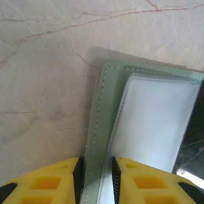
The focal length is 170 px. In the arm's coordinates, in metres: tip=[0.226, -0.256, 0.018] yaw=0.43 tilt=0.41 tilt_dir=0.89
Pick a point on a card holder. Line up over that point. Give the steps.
Card holder: at (104, 110)
Spot straight below the gripper: (97, 165)
Offset right in the picture ≈ 0.004 m
Offset up in the picture ≈ 0.032 m
Picture right, in the arm's axes = (cos(yaw), sin(yaw)) = (cos(0.43), sin(0.43)) = (0.909, 0.417)
Picture up, in the arm's axes = (-sin(yaw), cos(yaw)) = (-0.417, 0.909)
Move = offset right · picture right + offset up · picture up = 0.004 · (0.909, 0.417) + 0.032 · (-0.417, 0.909) = (-0.010, 0.031) m
New position = tip + move = (0.226, -0.256) + (-0.010, 0.031) = (0.216, -0.225) m
Length of the move = √((-0.010)² + 0.031²) = 0.033 m
Already lined up (within 0.02 m)? 0.033 ≥ 0.02, so no
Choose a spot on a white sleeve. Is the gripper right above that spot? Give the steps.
White sleeve: at (149, 127)
Spot straight below the gripper: (97, 165)
Offset right in the picture ≈ 0.032 m
Offset up in the picture ≈ 0.019 m
Picture right, in the arm's axes = (cos(yaw), sin(yaw)) = (cos(0.43), sin(0.43)) = (0.909, 0.417)
Picture up, in the arm's axes = (-sin(yaw), cos(yaw)) = (-0.417, 0.909)
Move = offset right · picture right + offset up · picture up = 0.032 · (0.909, 0.417) + 0.019 · (-0.417, 0.909) = (0.021, 0.031) m
New position = tip + move = (0.226, -0.256) + (0.021, 0.031) = (0.247, -0.225) m
Length of the move = √(0.021² + 0.031²) = 0.037 m
Lined up (within 0.02 m)? 0.037 ≥ 0.02, so no
